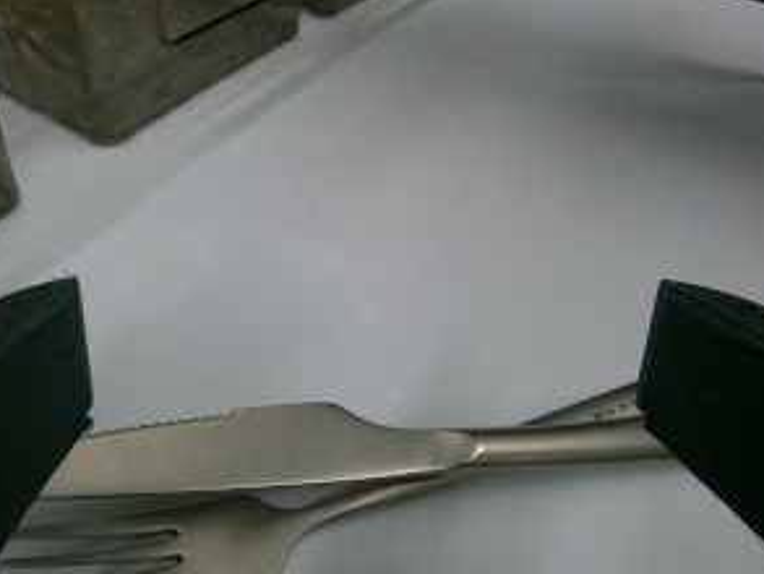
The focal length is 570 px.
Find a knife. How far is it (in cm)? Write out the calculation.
Pixel: (288, 444)
Opposite edges: (350, 413), (354, 478)
Span in the image = sqrt((354 - 350)^2 + (478 - 413)^2) = 65 px
Real span: about 1.6 cm
Depth = focal length * real span / span in the image = 570 * 1.6 / 65 = 14.0 cm
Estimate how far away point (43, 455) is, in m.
0.074
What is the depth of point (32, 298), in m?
0.078
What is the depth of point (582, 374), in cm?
18.4
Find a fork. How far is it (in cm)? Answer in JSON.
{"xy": [225, 536], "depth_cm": 13.5}
